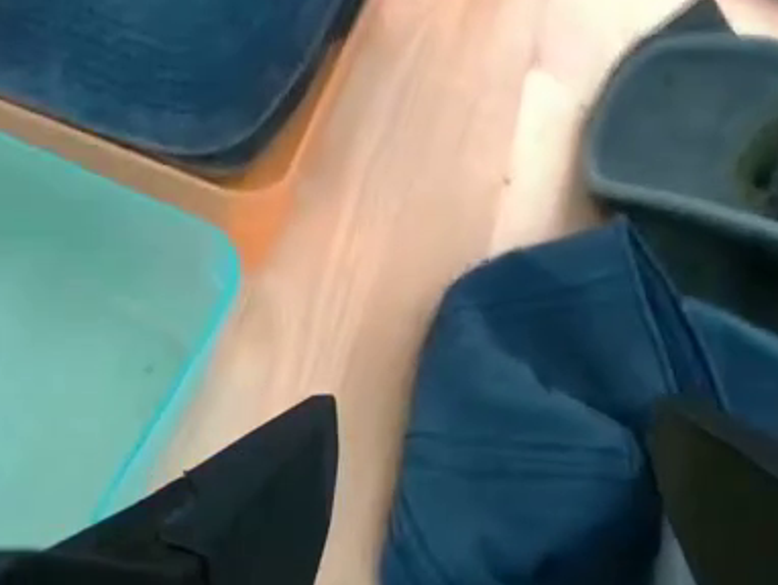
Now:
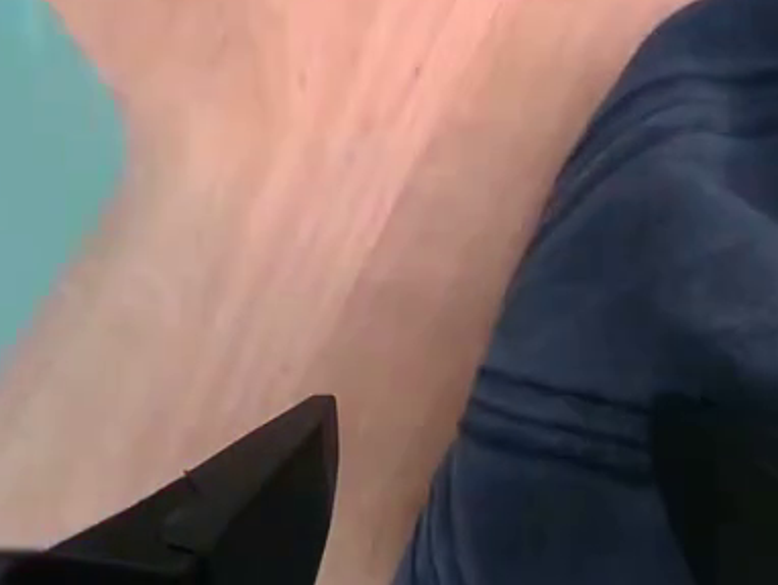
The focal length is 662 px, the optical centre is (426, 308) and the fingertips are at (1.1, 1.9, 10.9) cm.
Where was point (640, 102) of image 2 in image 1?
[447, 318]
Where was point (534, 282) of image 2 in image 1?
[423, 396]
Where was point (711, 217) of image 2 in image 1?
[487, 358]
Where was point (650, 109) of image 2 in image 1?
[452, 320]
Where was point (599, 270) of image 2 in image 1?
[451, 384]
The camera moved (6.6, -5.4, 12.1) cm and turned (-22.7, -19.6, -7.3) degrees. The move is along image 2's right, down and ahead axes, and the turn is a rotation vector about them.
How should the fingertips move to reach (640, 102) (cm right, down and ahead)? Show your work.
Match in image 1: (447, 318)
Lens distortion: small
Corrected for the turn = (447, 318) rotated by (22.7, 19.6, 7.3) degrees = (717, 50)
Disparity in x = 717 - 640 = 77 px
Pixels from centre = 717 - 426 = 291 px
Depth = (focal length · move right - pixels from centre · move ahead) / disparity = (662 · 6.6 - 291 · 12.1) / 77 = (4369.2 - 3521.1) / 77 = 848.1 / 77 = 11.0 cm
Right of the camera = (x - centre x) · depth / focal length = (640 - 426) · 11.0 / 662 = 3.6 cm
Down from the camera = (y - centre y) · depth / focal length = (102 - 308) · 11.0 / 662 = -3.4 cm
Offset = (right, down, depth) - fingertips = (3.6, -3.4, 11.0) - (1.1, 1.9, 10.9) = (2.5, -5.3, 0.1) cm
Would closing now pinch that exact spot? no
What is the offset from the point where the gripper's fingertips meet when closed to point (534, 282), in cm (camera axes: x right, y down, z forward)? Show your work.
Match in image 1: (423, 396)
Lens distortion: small
Corrected for the turn = (423, 396) rotated by (22.7, 19.6, 7.3) degrees = (670, 139)
Disparity in y = 139 - 282 = -143 px
Pixels from centre = 139 - 308 = -169 px
Depth = (focal length · move down - pixels from centre · move ahead) / disparity = (662 · (-5.4) - (-169) · 12.1) / (-143) = (-3574.8 - (-2044.9)) / (-143) = -1529.9 / (-143) = 10.7 cm
Right of the camera = (x - centre x) · depth / focal length = (534 - 426) · 10.7 / 662 = 1.7 cm
Down from the camera = (y - centre y) · depth / focal length = (282 - 308) · 10.7 / 662 = -0.4 cm
Offset = (right, down, depth) - fingertips = (1.7, -0.4, 10.7) - (1.1, 1.9, 10.9) = (0.6, -2.3, -0.2) cm
Would closing now pinch that exact spot? no
